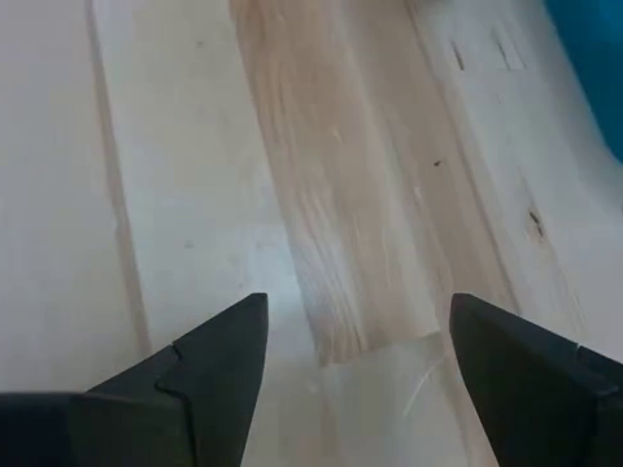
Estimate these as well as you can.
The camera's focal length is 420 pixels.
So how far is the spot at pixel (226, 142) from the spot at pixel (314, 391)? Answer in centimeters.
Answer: 8.1 centimeters
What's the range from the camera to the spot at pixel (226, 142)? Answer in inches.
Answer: 5.3 inches
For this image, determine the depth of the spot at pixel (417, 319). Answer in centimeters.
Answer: 13.6 centimeters
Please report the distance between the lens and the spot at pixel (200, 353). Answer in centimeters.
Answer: 7.1 centimeters
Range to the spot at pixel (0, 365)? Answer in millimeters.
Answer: 100 millimeters
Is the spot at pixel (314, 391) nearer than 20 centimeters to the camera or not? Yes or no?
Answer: yes
